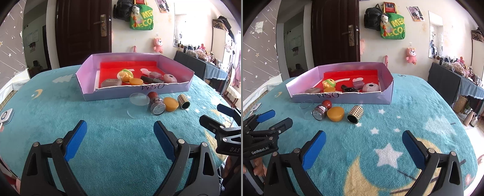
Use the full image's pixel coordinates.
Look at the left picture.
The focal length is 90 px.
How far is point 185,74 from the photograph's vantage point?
24.0 cm

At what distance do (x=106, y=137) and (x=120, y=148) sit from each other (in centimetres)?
2.8

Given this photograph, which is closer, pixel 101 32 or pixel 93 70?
pixel 93 70

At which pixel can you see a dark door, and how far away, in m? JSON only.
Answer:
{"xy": [84, 30], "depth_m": 0.783}

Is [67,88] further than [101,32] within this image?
No

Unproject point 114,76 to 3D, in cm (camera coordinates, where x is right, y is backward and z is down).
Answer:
(-1.7, -31.0, -6.8)

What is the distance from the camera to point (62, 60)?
3.496 feet

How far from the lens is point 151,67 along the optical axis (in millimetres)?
379

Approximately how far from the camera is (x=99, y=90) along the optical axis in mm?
175

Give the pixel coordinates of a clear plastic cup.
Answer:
(137, 105)

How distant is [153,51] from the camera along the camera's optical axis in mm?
1227

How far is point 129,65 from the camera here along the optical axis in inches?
14.64

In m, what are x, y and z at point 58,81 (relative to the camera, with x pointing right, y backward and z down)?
(-0.229, -0.291, -0.054)

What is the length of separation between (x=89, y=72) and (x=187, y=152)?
0.303 meters

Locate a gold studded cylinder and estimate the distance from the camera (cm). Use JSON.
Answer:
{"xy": [183, 102], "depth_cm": 16.7}

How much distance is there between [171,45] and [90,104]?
1.574 meters

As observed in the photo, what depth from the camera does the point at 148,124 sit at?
149 millimetres

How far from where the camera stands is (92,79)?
290 mm

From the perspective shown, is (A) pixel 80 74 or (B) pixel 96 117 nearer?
(B) pixel 96 117

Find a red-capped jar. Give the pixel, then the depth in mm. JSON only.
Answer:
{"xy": [156, 104], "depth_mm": 159}

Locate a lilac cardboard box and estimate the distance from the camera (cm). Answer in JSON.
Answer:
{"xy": [120, 93], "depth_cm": 19.5}

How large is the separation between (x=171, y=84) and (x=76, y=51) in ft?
3.703
